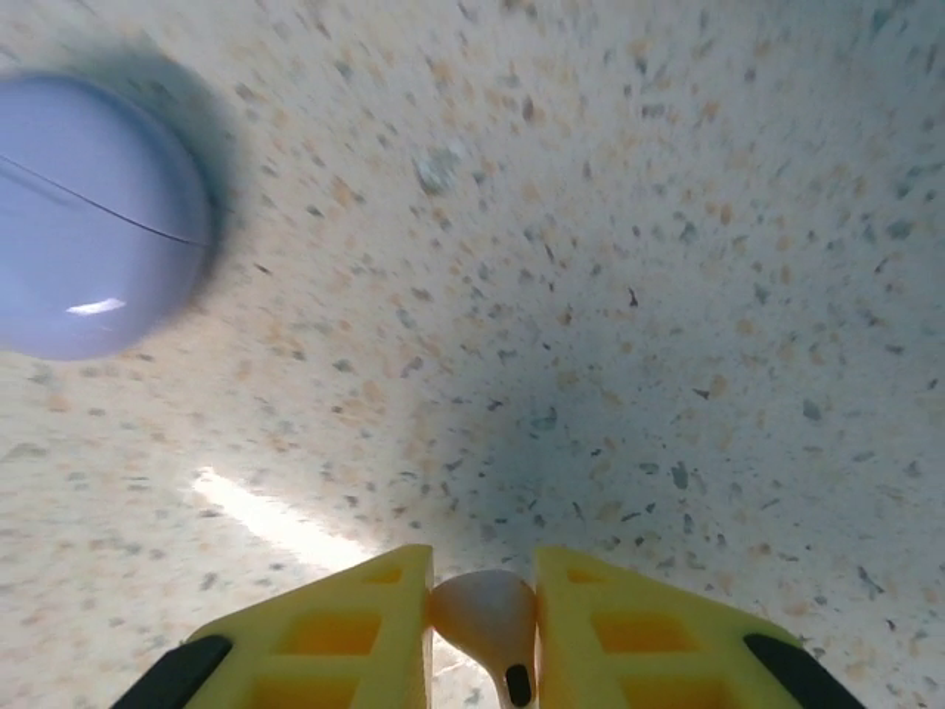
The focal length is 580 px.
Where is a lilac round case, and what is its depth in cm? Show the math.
Pixel: (107, 237)
Opposite edges: (105, 90), (105, 355)
Span in pixels = 355 − 90 = 265 px
True span ≈ 4.5 cm
Depth = focal length × true span / span in pixels = 580 × 4.5 / 265 = 9.8 cm
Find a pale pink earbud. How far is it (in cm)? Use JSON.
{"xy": [483, 612], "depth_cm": 8.5}
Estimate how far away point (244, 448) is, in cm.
11.5
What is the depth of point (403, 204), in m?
0.108
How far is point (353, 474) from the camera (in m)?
0.113
